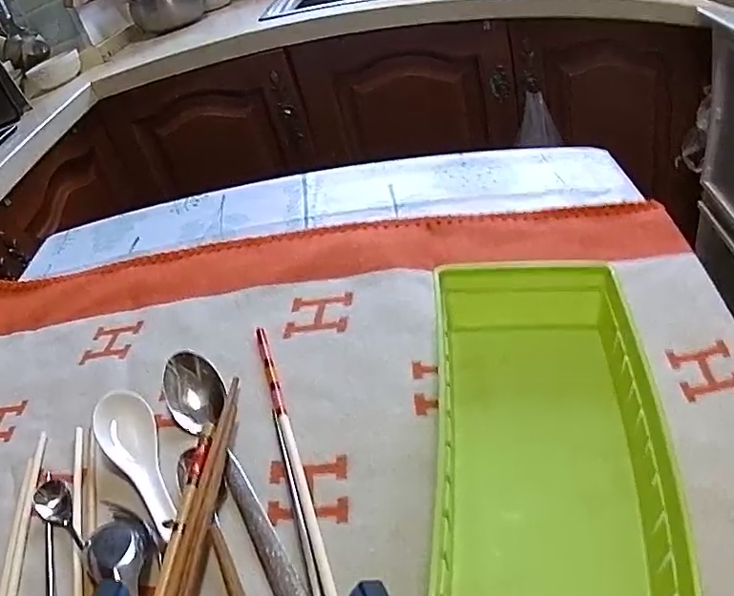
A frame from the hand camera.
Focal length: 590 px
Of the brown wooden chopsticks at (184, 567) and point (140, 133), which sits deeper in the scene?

point (140, 133)

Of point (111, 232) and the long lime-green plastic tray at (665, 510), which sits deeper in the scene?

point (111, 232)

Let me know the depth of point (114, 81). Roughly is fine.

91cm

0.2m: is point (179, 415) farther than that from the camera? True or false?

true

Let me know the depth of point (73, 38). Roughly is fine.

100cm

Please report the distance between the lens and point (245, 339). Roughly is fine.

41cm

